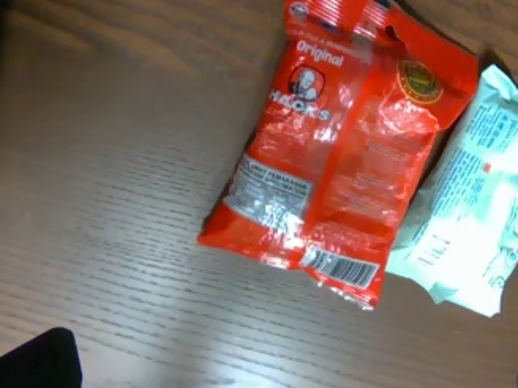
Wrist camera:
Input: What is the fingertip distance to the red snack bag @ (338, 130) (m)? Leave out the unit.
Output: 0.181
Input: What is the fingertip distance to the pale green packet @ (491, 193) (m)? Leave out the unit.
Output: 0.222
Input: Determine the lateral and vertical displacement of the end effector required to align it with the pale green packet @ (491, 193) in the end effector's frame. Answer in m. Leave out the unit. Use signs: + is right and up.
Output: [0.110, -0.062]
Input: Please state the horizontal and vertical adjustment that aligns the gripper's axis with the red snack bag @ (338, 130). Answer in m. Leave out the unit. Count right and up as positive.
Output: [0.023, -0.023]
